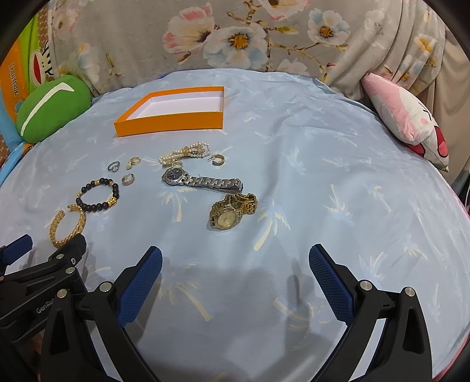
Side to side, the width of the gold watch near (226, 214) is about 27 mm.
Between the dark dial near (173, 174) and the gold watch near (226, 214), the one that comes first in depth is the gold watch.
